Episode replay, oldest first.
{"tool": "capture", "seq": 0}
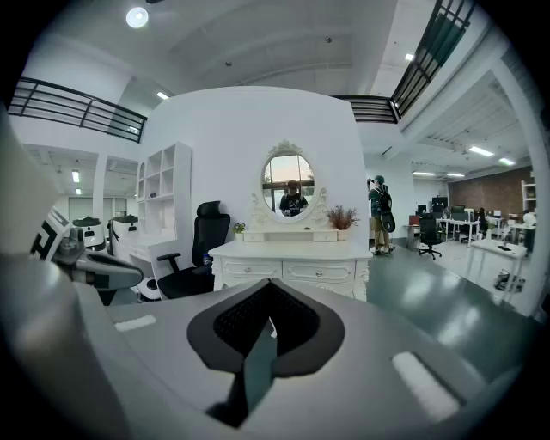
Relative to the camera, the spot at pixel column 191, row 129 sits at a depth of 1.38 m.
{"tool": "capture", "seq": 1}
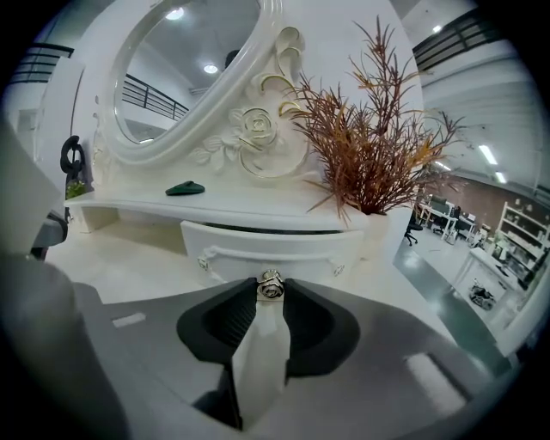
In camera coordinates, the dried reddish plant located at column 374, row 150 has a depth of 0.12 m.
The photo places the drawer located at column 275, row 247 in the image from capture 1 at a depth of 0.11 m.
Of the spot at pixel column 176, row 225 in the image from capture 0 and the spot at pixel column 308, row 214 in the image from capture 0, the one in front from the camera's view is the spot at pixel column 308, row 214 in the image from capture 0.
